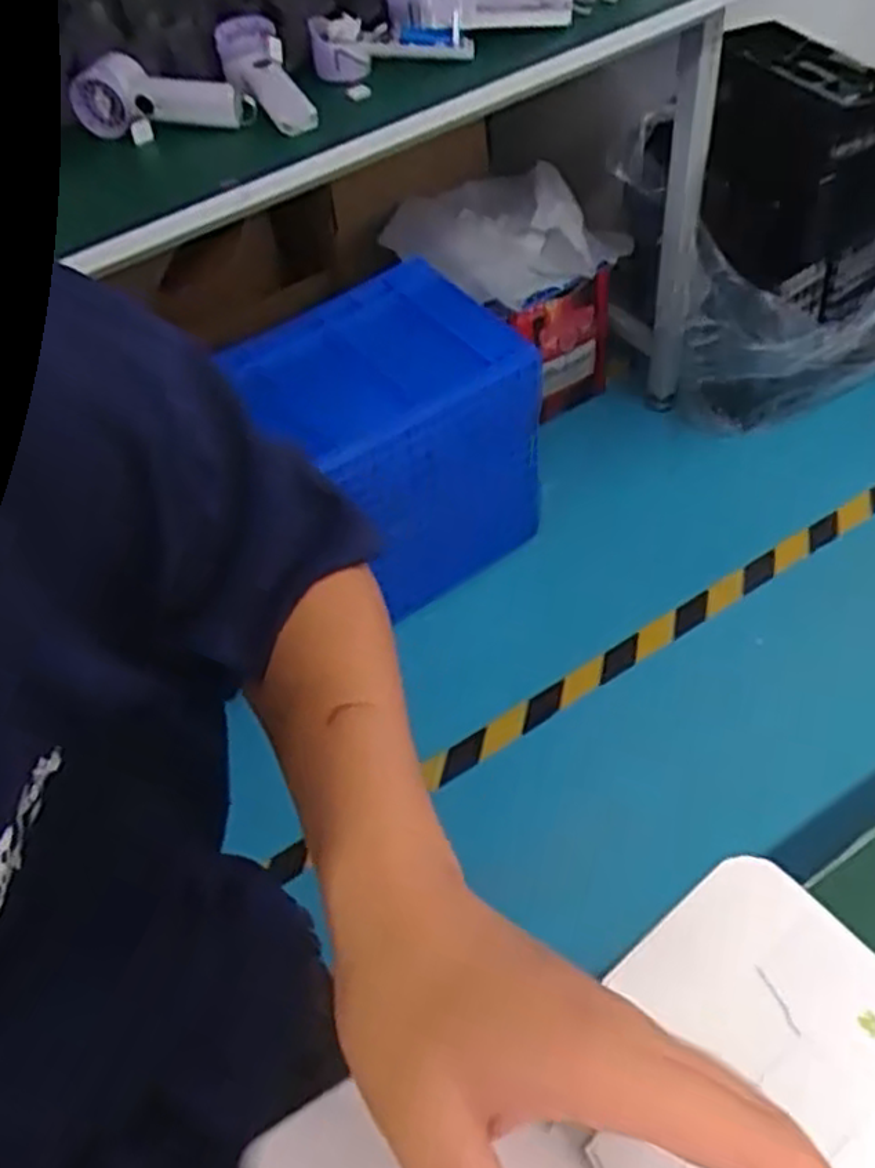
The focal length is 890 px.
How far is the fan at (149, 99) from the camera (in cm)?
89.9
